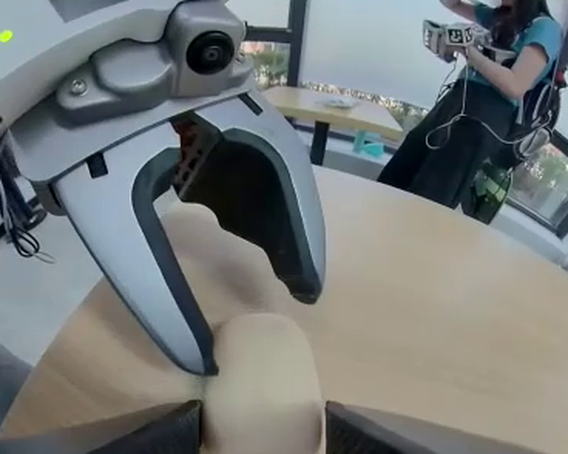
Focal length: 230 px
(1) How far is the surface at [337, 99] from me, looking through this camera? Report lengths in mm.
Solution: around 1009 millimeters
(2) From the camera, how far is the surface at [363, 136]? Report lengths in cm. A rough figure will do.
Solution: around 162 centimeters
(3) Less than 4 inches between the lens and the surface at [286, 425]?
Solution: yep
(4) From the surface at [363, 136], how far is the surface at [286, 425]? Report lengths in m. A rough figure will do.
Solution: around 1.80 meters
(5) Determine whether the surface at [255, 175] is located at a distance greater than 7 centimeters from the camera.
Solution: yep
